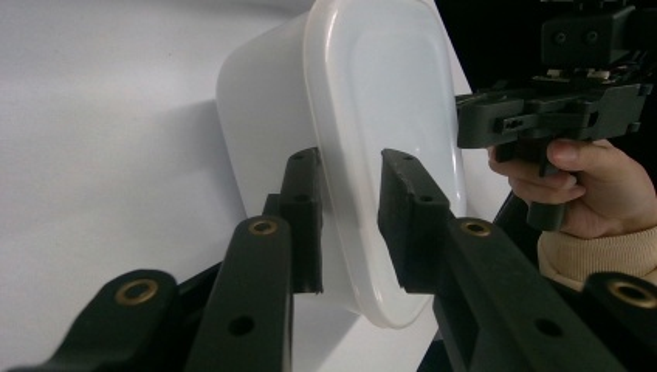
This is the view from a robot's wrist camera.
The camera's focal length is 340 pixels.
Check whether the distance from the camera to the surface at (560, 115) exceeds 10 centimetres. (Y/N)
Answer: Y
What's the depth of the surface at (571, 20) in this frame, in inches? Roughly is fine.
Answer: 9 inches.
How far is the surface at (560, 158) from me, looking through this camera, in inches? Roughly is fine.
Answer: Looks like 8 inches.
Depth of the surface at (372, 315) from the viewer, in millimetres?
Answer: 119 millimetres from the camera.
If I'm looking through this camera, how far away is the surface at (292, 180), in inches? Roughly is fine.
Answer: Maybe 4 inches.
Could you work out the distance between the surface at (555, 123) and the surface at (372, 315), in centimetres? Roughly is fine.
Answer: About 15 centimetres.
